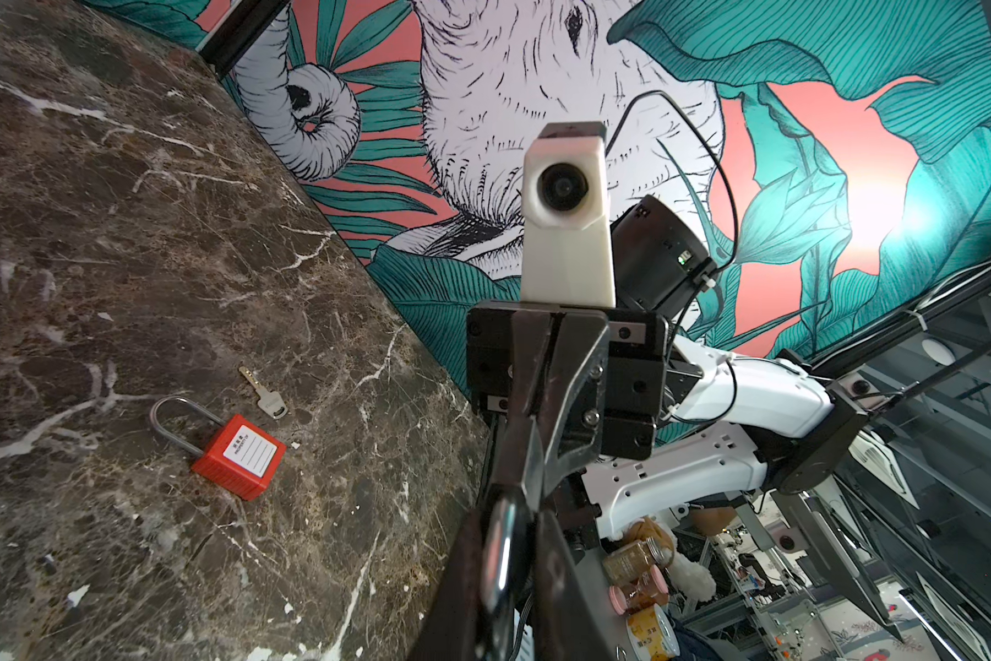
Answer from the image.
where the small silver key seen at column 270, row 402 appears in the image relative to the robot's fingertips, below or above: Above.
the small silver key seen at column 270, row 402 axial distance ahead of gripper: 0.20m.
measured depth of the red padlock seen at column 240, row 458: 0.26m.
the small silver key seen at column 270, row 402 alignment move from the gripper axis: Left: 0.21m / down: 0.12m.
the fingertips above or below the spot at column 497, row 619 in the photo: Above.
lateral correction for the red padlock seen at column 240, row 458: Left.
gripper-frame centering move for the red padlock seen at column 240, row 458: Left: 0.19m / down: 0.11m.
